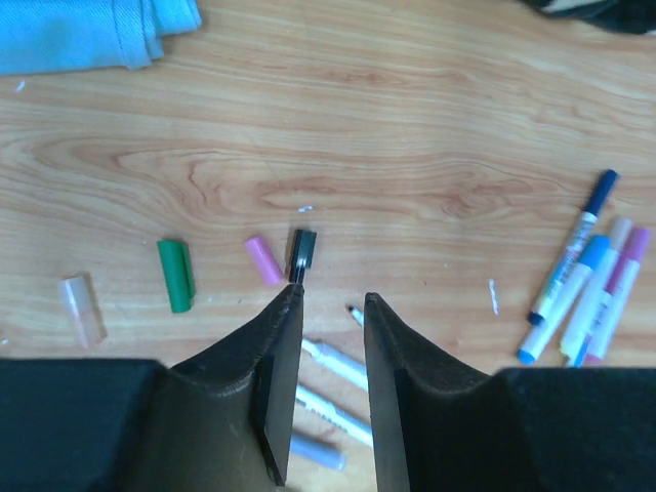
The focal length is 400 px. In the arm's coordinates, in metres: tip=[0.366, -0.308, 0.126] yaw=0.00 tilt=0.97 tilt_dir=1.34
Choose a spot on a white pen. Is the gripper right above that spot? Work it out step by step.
White pen: at (311, 400)
Going straight down, the gripper lands at: (281, 288)
Gap right in the image ≈ 0.019 m
Gap up in the image ≈ -0.070 m
Image right, in the arm's axes = (cos(yaw), sin(yaw)) = (cos(0.00), sin(0.00)) = (1.000, 0.000)
Image up, in the arm's axes = (-sin(yaw), cos(yaw)) = (0.000, 1.000)
Move = gap right × image right + gap up × image up = 0.019 × (1.000, 0.000) + (-0.070) × (0.000, 1.000) = (0.019, -0.070) m
Target = tip + move = (0.366, -0.308) + (0.019, -0.070) = (0.385, -0.378) m
Length of the move = √(0.019² + (-0.070)²) = 0.073 m
Lined up (within 0.02 m)? 0.073 ≥ 0.02, so no
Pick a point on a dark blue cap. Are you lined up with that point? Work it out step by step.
Dark blue cap: at (605, 185)
Going straight down, the gripper lands at: (281, 288)
Gap right in the image ≈ 0.254 m
Gap up in the image ≈ 0.085 m
Image right, in the arm's axes = (cos(yaw), sin(yaw)) = (cos(0.00), sin(0.00)) = (1.000, 0.000)
Image up, in the arm's axes = (-sin(yaw), cos(yaw)) = (0.000, 1.000)
Move = gap right × image right + gap up × image up = 0.254 × (1.000, 0.000) + 0.085 × (0.000, 1.000) = (0.254, 0.085) m
Target = tip + move = (0.366, -0.308) + (0.254, 0.085) = (0.620, -0.223) m
Length of the move = √(0.254² + 0.085²) = 0.268 m
Lined up (within 0.02 m)? 0.268 ≥ 0.02, so no
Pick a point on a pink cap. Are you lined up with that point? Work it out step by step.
Pink cap: at (256, 245)
Going straight down, the gripper lands at: (281, 288)
Gap right in the image ≈ -0.018 m
Gap up in the image ≈ 0.025 m
Image right, in the arm's axes = (cos(yaw), sin(yaw)) = (cos(0.00), sin(0.00)) = (1.000, 0.000)
Image up, in the arm's axes = (-sin(yaw), cos(yaw)) = (0.000, 1.000)
Move = gap right × image right + gap up × image up = -0.018 × (1.000, 0.000) + 0.025 × (0.000, 1.000) = (-0.018, 0.025) m
Target = tip + move = (0.366, -0.308) + (-0.018, 0.025) = (0.348, -0.283) m
Length of the move = √((-0.018)² + 0.025²) = 0.031 m
Lined up (within 0.02 m)? 0.031 ≥ 0.02, so no
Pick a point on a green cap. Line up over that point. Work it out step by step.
Green cap: at (174, 251)
Going straight down, the gripper lands at: (281, 288)
Gap right in the image ≈ -0.063 m
Gap up in the image ≈ 0.020 m
Image right, in the arm's axes = (cos(yaw), sin(yaw)) = (cos(0.00), sin(0.00)) = (1.000, 0.000)
Image up, in the arm's axes = (-sin(yaw), cos(yaw)) = (0.000, 1.000)
Move = gap right × image right + gap up × image up = -0.063 × (1.000, 0.000) + 0.020 × (0.000, 1.000) = (-0.063, 0.020) m
Target = tip + move = (0.366, -0.308) + (-0.063, 0.020) = (0.303, -0.288) m
Length of the move = √((-0.063)² + 0.020²) = 0.066 m
Lined up to begin with (within 0.02 m)? 0.066 ≥ 0.02, so no
